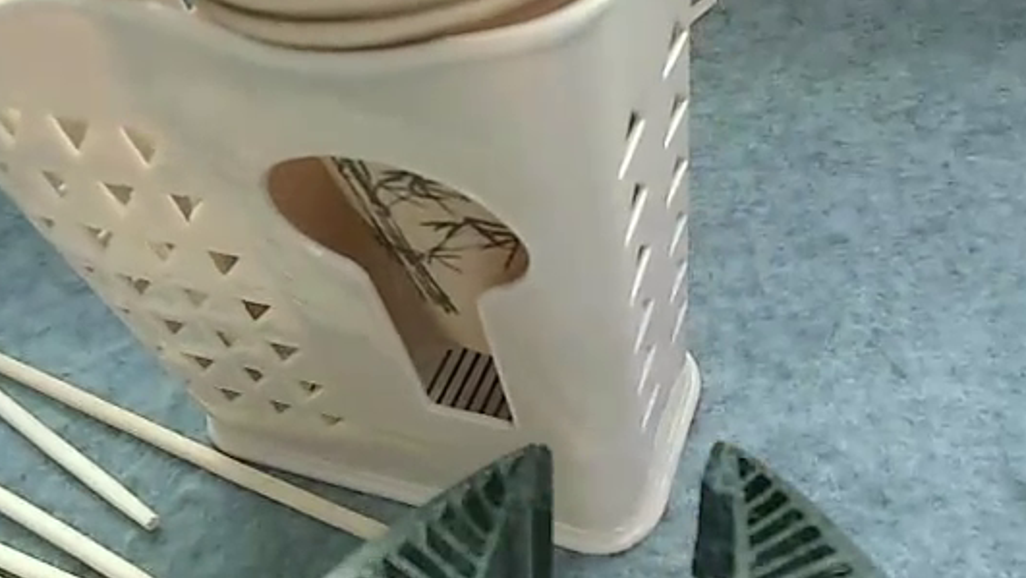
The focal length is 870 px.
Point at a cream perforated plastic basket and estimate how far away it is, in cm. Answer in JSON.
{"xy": [136, 128], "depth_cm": 14.9}
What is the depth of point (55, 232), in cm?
18.9
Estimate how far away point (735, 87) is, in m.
0.356
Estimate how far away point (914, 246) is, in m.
0.293
